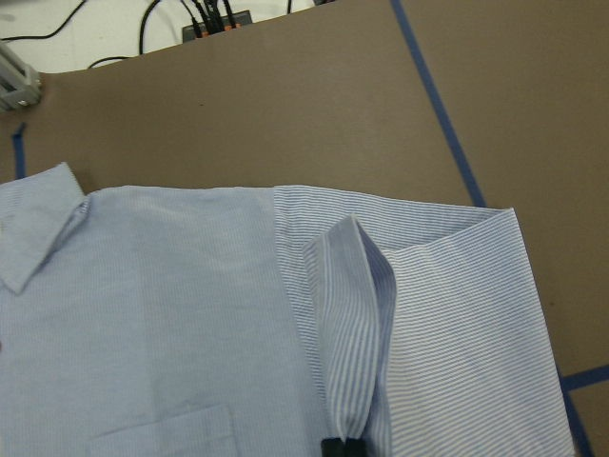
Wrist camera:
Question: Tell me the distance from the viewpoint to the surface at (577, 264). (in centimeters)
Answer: approximately 34.6 cm

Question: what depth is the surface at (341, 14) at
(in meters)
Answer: approximately 0.449 m

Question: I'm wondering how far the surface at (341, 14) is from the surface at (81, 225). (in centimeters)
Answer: approximately 32.6 cm

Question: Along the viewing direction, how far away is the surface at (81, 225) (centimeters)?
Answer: approximately 39.9 cm

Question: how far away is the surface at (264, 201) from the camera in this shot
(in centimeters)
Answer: approximately 38.9 cm

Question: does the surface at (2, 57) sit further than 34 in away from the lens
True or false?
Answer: false

